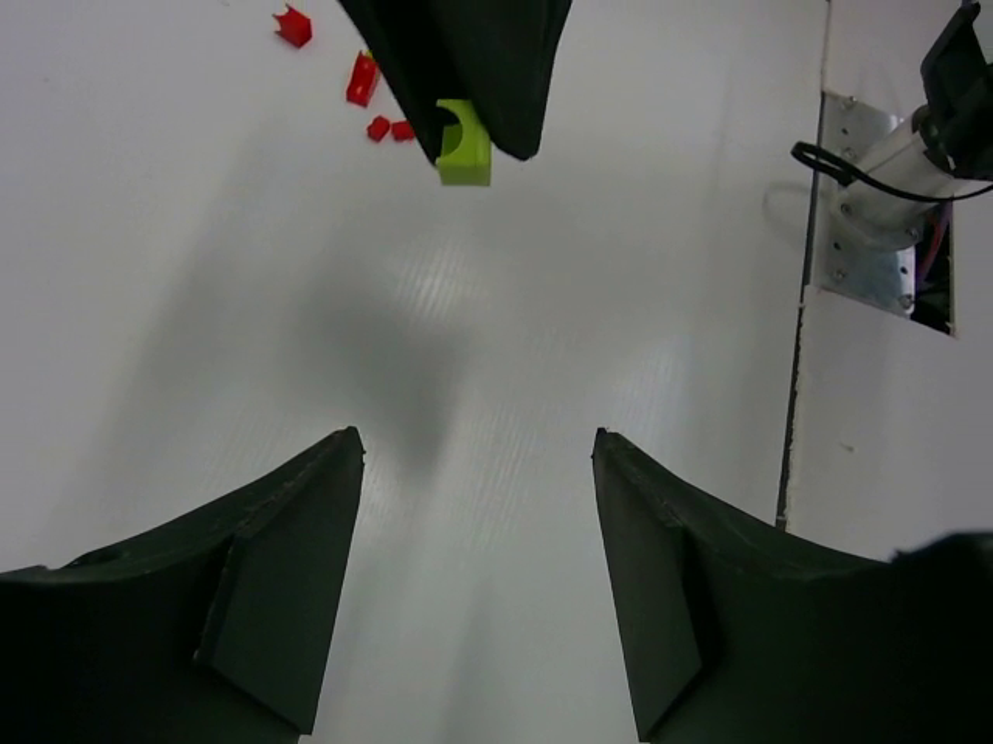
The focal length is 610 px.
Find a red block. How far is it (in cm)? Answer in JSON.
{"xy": [363, 81], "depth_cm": 43.7}
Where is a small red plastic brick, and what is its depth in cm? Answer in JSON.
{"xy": [295, 24], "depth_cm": 43.7}
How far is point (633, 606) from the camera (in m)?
0.111
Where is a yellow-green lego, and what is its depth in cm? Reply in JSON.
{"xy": [463, 161], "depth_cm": 14.5}
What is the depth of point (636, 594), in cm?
10.8
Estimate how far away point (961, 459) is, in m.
0.441
